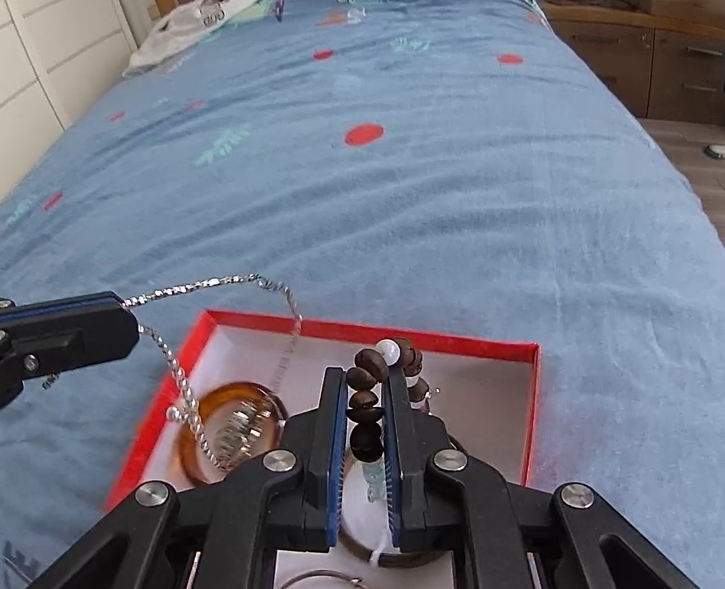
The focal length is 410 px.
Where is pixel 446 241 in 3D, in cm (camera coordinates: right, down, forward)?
(5.8, -3.7, 28.3)

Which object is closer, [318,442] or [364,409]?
[318,442]

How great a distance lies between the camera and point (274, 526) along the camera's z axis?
65mm

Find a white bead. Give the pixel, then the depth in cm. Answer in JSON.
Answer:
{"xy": [390, 351], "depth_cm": 11.8}

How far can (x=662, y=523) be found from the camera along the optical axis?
132 mm

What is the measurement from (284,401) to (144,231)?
27.5cm

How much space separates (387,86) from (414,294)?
0.382 metres

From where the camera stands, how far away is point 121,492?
0.593 feet

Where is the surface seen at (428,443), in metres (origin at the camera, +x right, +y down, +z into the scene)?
(0.014, 0.033, 0.086)

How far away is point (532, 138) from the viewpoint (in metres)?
0.352

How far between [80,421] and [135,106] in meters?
0.847

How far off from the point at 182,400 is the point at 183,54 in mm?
1303

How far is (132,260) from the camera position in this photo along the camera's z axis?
1.188ft

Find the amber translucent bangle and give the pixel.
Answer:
[231,431]

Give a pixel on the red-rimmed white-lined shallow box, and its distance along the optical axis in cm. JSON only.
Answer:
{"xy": [532, 401], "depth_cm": 17.5}

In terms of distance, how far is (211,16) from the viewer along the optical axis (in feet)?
3.644

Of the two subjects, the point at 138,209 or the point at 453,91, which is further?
the point at 453,91

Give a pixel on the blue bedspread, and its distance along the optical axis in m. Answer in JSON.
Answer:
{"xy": [422, 193], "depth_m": 0.325}

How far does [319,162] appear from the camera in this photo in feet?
1.320

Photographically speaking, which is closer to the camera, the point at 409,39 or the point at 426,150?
the point at 426,150

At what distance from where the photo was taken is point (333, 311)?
0.268 m
